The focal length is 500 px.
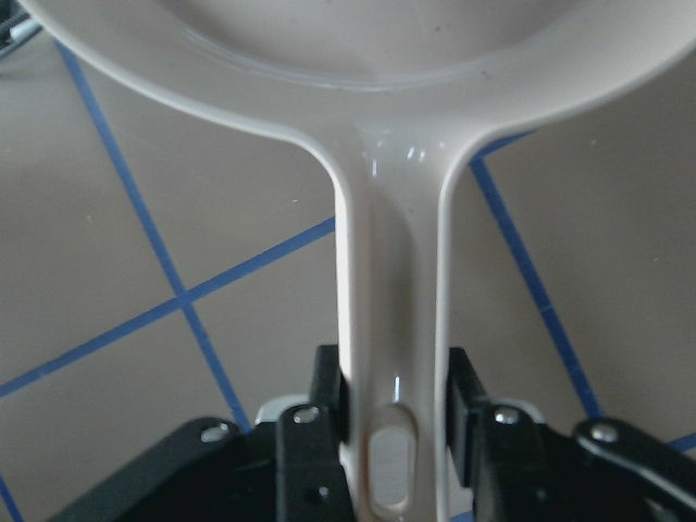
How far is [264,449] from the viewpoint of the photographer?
0.103 metres

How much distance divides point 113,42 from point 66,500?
0.402 m

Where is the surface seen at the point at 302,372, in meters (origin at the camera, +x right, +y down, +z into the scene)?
(-0.035, 0.080, 0.357)

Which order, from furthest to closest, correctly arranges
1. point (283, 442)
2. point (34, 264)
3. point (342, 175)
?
point (34, 264), point (342, 175), point (283, 442)

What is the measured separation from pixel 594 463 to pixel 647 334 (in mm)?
267

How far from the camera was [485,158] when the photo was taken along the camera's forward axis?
33.0cm

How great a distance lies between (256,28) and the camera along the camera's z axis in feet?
0.534

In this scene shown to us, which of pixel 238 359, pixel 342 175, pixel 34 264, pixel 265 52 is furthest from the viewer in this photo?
pixel 34 264

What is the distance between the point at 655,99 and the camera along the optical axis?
12.34 inches

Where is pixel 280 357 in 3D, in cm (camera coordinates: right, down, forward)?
(-5.2, 7.0, 35.9)

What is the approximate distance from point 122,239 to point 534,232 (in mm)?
295

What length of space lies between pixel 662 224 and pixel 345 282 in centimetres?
27.1

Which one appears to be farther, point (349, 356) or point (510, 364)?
point (510, 364)

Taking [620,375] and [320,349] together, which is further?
[620,375]

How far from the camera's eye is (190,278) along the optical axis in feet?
1.205

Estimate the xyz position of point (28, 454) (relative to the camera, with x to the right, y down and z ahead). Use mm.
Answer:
(-260, 156, 401)

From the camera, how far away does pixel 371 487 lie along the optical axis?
0.470 ft

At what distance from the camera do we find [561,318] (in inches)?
12.99

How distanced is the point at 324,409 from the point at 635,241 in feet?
0.940

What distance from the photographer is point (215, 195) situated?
1.190 feet

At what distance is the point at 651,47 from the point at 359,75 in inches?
3.27

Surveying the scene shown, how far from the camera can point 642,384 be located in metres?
0.325

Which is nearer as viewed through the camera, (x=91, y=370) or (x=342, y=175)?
(x=342, y=175)
